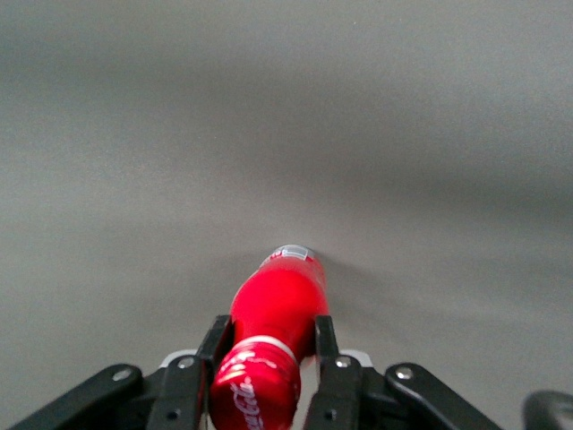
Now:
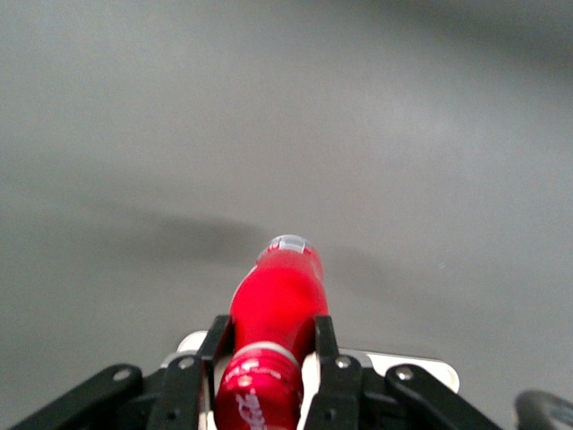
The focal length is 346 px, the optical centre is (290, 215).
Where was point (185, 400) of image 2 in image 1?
on the gripper
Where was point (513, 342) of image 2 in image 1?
out of view
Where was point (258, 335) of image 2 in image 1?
moved
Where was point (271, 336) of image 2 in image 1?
moved
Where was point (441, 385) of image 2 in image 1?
on the gripper
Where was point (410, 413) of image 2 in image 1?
on the gripper
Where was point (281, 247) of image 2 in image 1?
moved
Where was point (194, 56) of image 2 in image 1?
[377, 340]
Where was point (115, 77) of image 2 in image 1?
hidden
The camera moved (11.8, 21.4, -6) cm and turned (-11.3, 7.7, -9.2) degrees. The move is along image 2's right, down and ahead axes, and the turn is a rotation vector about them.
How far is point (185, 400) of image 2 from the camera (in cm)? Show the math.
Match in image 1: it moves with the camera, so can't triangulate
Estimated depth: about 8.8 cm
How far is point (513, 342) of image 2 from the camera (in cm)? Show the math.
Match in image 1: out of view, so can't triangulate
Estimated depth: about 46.4 cm
